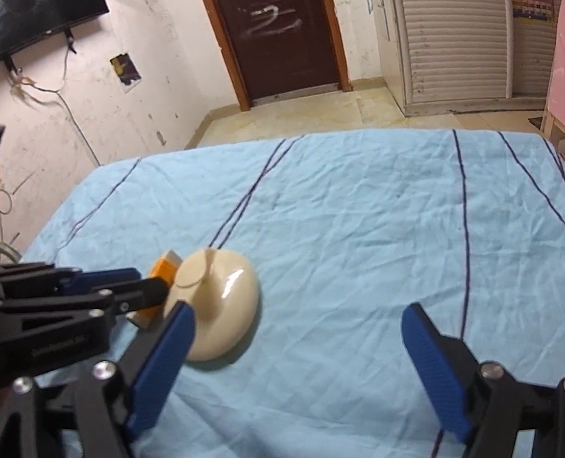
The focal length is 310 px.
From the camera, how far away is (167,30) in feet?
6.085

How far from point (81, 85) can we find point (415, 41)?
1.736 metres

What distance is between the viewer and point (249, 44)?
2091 millimetres

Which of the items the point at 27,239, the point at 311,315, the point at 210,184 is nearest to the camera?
the point at 311,315

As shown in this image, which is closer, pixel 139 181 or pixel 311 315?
pixel 311 315

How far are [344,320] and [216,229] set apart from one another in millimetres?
125

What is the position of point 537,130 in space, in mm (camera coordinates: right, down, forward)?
(1513, -595, 1351)

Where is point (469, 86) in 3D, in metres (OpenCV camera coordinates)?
(1.140, -0.881, 1.537)

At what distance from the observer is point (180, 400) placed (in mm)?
143

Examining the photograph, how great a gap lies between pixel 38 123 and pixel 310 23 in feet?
6.215

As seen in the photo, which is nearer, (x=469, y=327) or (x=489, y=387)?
(x=489, y=387)

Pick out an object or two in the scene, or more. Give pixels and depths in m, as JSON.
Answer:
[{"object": "spool", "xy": [168, 267], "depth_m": 0.198}, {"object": "brown door", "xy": [272, 0], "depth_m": 1.837}, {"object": "blue cloth", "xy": [369, 214], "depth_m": 0.205}]

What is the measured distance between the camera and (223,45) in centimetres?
205.8

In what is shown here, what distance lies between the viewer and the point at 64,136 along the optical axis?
3.421ft

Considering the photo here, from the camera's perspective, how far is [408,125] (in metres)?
1.697

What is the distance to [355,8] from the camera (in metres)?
1.788

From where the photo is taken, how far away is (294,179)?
25.5 cm

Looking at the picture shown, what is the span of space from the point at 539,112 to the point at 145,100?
252.7 cm
